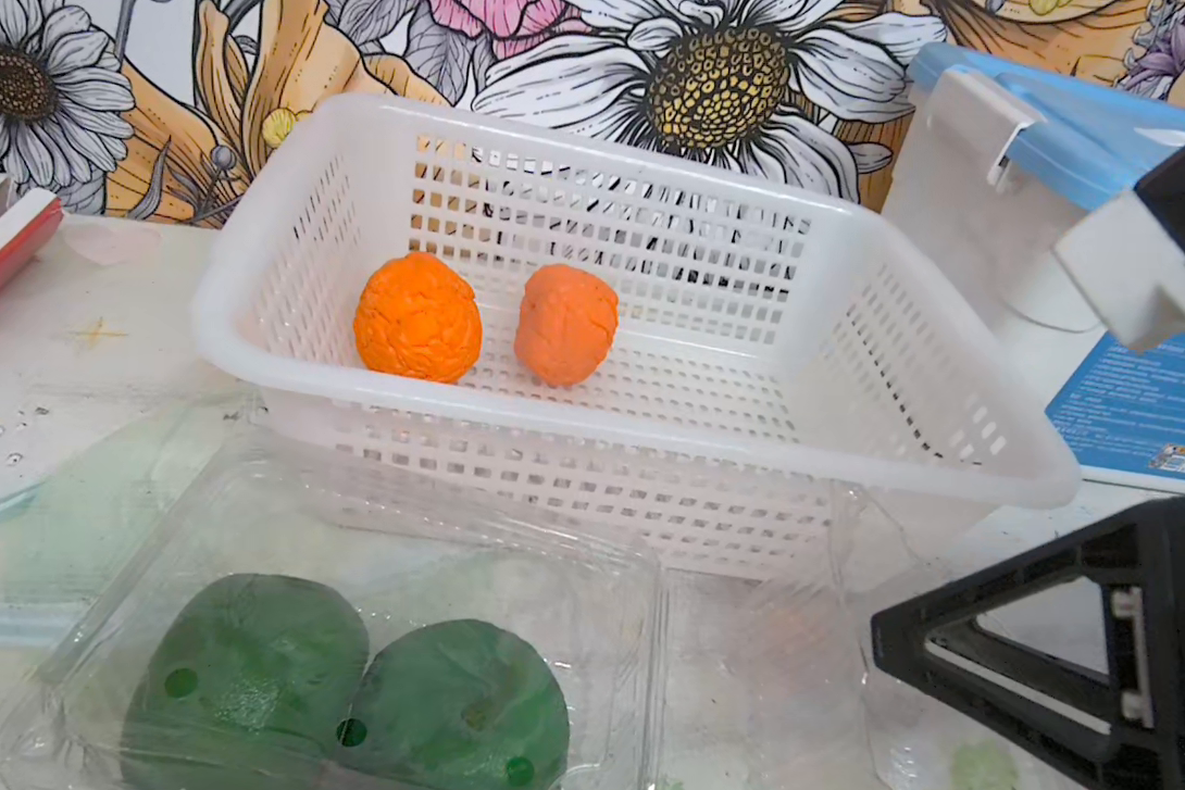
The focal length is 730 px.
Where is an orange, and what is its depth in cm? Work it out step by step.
Pixel: (414, 325)
Edge pixels: (358, 304), (480, 326)
Size in pixels = √((480 − 358)² + (326 − 304)²) = 124 px
Actual size ≈ 6.1 cm
Depth = focal length × actual size / size in pixels = 730 × 6.1 / 124 = 35.9 cm
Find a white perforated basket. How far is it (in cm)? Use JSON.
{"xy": [806, 361], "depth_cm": 48.6}
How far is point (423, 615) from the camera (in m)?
0.302
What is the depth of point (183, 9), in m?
0.438
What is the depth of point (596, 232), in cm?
45.8
